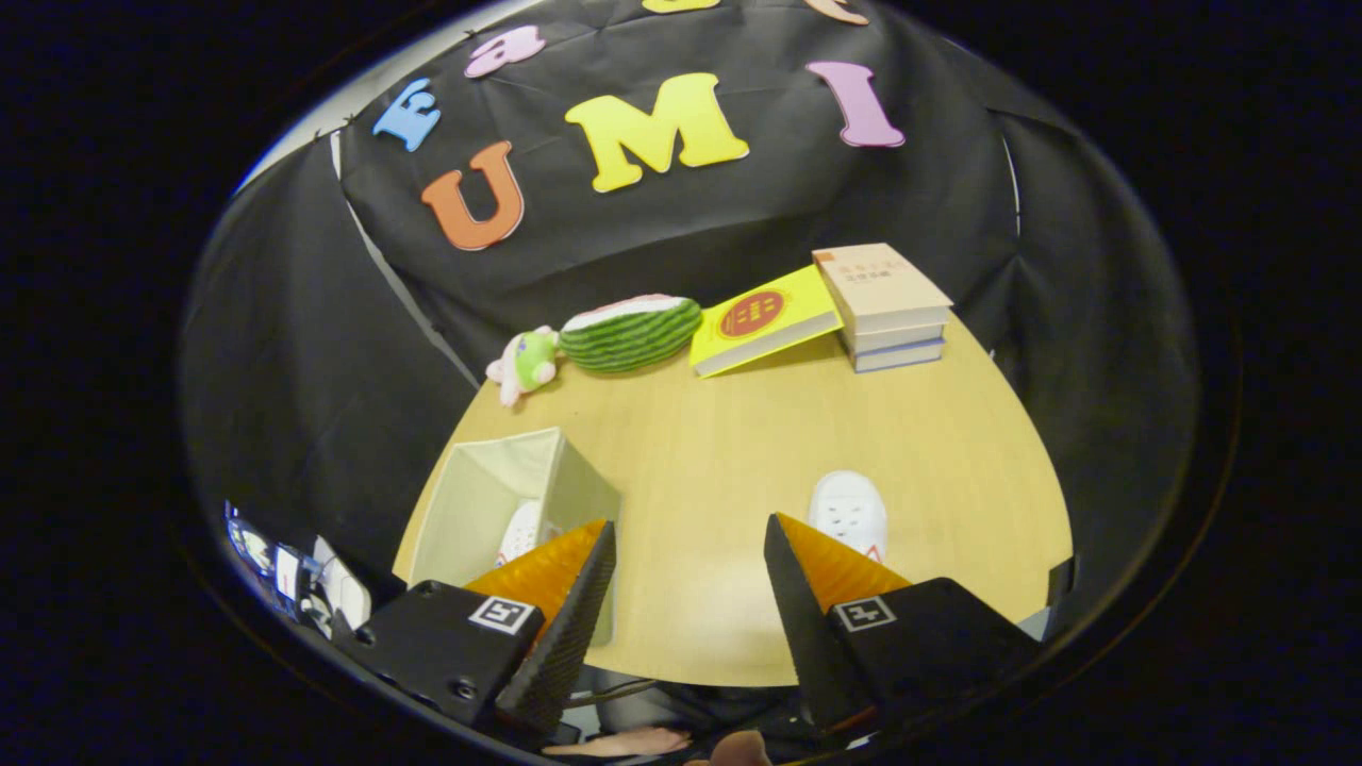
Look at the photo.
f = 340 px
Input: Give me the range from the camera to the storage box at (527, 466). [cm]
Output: 39 cm.
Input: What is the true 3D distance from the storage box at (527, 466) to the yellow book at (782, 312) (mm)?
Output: 468 mm.
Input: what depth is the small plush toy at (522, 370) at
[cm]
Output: 66 cm.
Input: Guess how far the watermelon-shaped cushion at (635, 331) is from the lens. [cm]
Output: 59 cm.
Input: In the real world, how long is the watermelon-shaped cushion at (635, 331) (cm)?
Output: 28 cm.
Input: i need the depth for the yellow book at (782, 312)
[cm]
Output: 54 cm.
